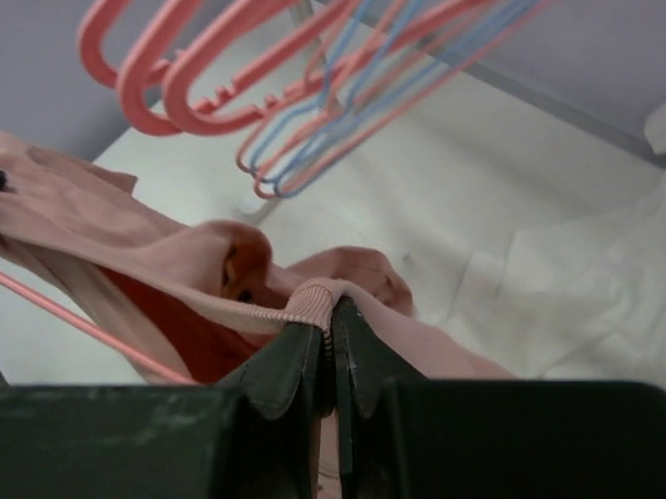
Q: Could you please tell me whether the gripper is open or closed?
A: Closed on the pink fabric
Q: How far would I have to move to get from the ribbed collar at x=314, y=303 to the spot at x=239, y=59 in a straight line? In cm, please.
A: 72.2 cm.
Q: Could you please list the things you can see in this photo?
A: Pink and blue hangers, a pink garment, white fabric, black gripper
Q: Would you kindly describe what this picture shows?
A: A black gripper holds the ribbed edge of a pink garment, with pink and blue hangers above it and white fabric in the background.
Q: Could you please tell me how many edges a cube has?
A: 12 edges
